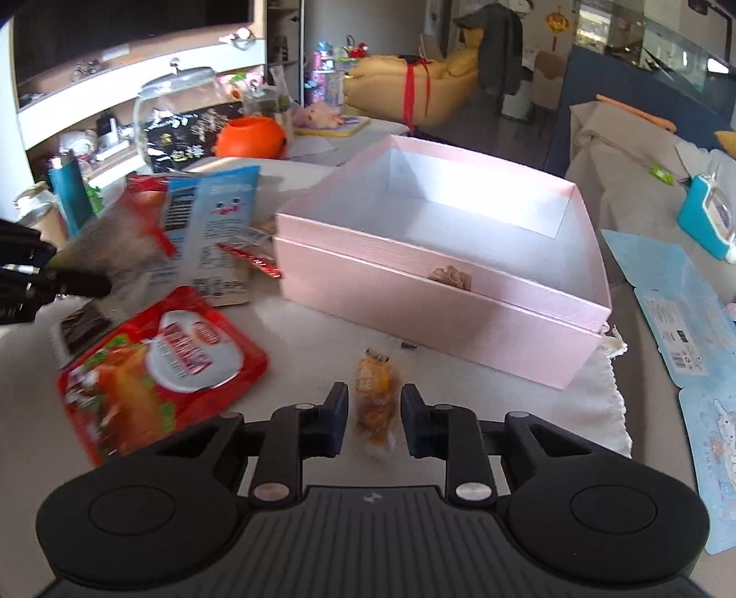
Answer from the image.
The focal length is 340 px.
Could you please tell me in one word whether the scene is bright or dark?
Bright
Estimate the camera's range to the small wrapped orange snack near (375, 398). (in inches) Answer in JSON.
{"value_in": 6.7}
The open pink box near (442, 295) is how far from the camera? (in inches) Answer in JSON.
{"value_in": 7.3}
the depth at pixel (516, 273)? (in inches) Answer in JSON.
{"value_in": 10.8}
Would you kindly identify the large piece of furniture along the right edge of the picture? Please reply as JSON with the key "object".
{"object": "sofa"}
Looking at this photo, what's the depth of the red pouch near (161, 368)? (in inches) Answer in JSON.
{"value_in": 6.6}
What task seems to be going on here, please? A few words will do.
Picking up a small wrapped item
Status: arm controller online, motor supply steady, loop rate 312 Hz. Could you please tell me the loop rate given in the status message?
312 Hz
